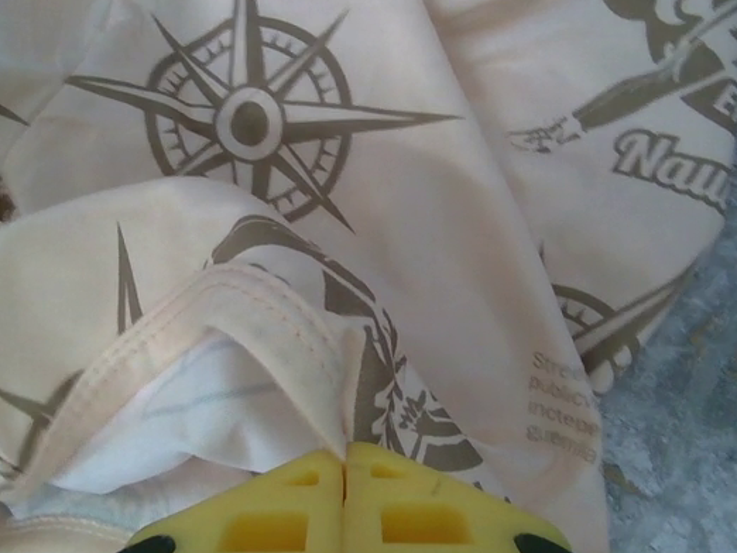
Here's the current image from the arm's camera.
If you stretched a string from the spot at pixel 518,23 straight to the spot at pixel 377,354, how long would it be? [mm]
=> 123 mm
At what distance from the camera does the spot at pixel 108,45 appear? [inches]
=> 7.2 in
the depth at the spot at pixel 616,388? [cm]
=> 17.5 cm
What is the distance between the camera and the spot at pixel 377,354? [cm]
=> 11.1 cm
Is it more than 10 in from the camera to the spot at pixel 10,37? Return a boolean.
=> false
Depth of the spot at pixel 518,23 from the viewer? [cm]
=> 17.4 cm
